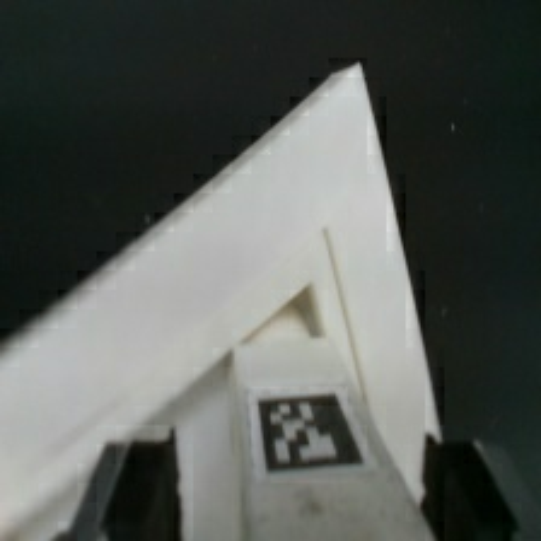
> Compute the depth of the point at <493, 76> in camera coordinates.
~0.150 m
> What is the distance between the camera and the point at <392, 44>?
~0.142 m
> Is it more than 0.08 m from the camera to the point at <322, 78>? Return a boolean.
true
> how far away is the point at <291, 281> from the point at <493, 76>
~0.098 m
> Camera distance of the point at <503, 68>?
~0.150 m
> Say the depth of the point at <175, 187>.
~0.135 m
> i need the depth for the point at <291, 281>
~0.116 m
